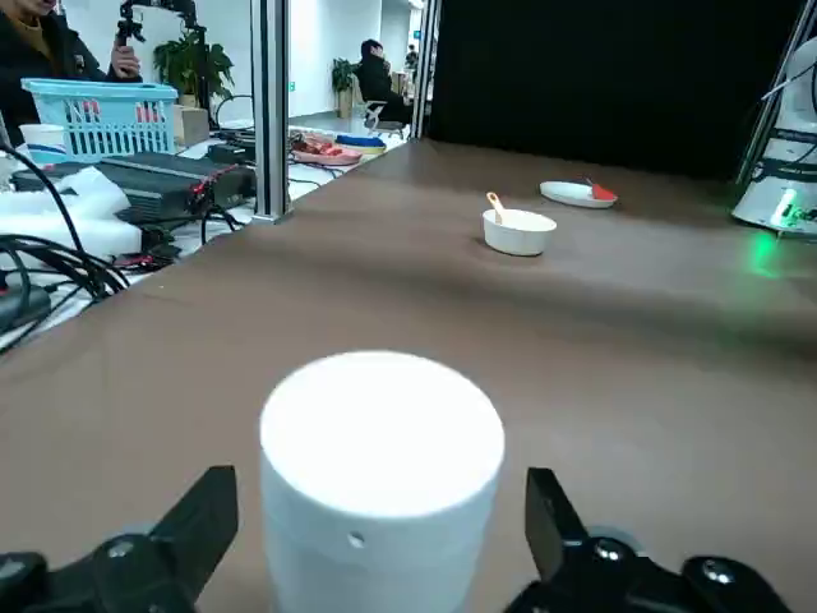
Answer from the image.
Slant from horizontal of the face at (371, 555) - 90°
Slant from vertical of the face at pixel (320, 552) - 0°
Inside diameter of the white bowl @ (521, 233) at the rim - 10.6 centimetres
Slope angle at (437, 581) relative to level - 89°
